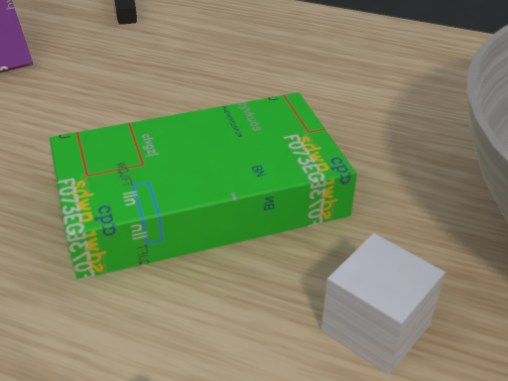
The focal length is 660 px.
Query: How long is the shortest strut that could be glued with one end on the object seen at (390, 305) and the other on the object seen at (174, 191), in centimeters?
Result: 3.7 cm.
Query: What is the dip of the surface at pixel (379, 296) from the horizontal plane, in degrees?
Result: 0°.
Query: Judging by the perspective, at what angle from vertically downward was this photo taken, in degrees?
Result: 49°.
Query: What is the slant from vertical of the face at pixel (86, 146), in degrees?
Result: 90°.
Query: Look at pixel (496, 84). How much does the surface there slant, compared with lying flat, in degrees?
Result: 67°.
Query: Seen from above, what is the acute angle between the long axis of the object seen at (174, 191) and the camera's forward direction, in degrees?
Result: 71°.
